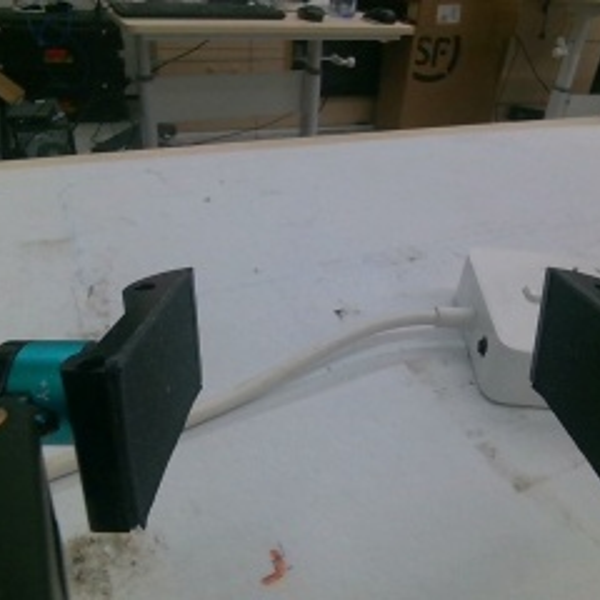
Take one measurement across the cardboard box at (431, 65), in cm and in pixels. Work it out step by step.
Physical size ≈ 57.9 cm
Endpoints: (383, 65), (503, 65)
Apparent size = 503 - 383 = 120 px
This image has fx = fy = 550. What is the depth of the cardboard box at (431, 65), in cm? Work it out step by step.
Distance from the camera = focal length × physical size / apparent size = 550 × 57.9 / 120 = 265.4 cm
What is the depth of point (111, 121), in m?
2.571
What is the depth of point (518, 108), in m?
2.753
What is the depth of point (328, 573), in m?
0.163
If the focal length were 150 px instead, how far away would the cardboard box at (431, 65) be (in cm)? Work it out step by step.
Distance from the camera = focal length × physical size / apparent size = 150 × 57.9 / 120 = 72.4 cm
